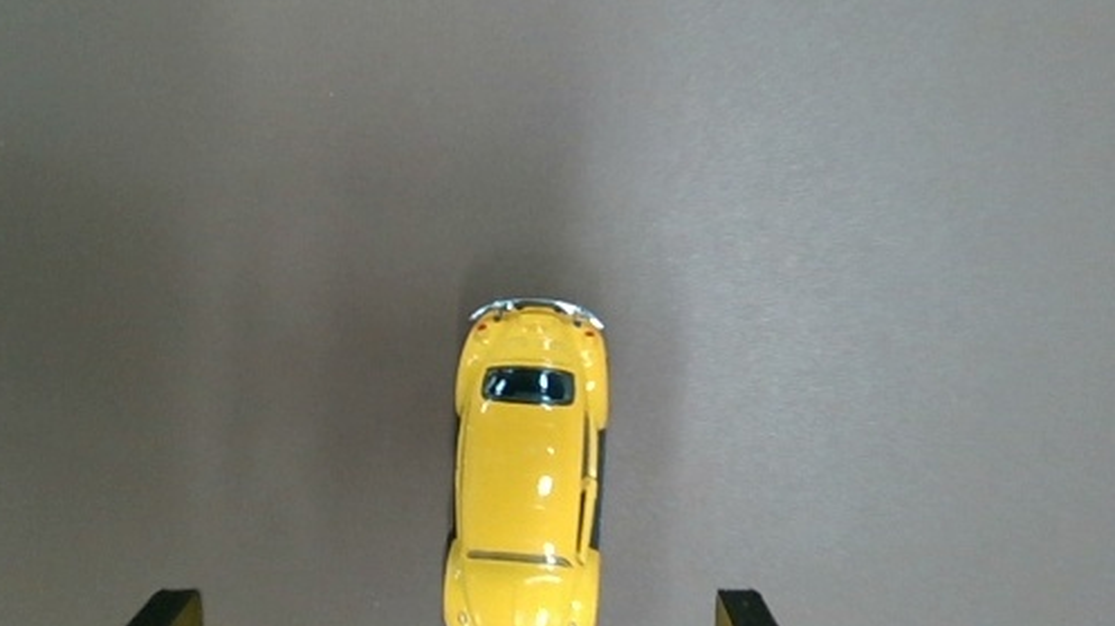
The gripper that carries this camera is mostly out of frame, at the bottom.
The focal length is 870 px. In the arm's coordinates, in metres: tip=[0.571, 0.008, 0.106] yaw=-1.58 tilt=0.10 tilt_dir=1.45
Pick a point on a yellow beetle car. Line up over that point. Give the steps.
Yellow beetle car: pixel (532, 387)
Spot straight below the gripper: (508, 476)
Error right in the image ≈ 0.008 m
Error up in the image ≈ 0.024 m
Image right, in the arm's axes = (cos(yaw), sin(yaw)) = (cos(-1.58), sin(-1.58)) = (-0.009, -1.000)
Image up, in the arm's axes = (-sin(yaw), cos(yaw)) = (1.000, -0.009)
Move = error right × image right + error up × image up = 0.008 × (-0.009, -1.000) + 0.024 × (1.000, -0.009) = (0.024, -0.008) m
Target = tip + move = (0.571, 0.008) + (0.024, -0.008) = (0.595, 0.000) m
Distance to move = √(0.024² + (-0.008)²) = 0.025 m
Lined up before moving (within 0.02 m)? 0.025 ≥ 0.02, so no
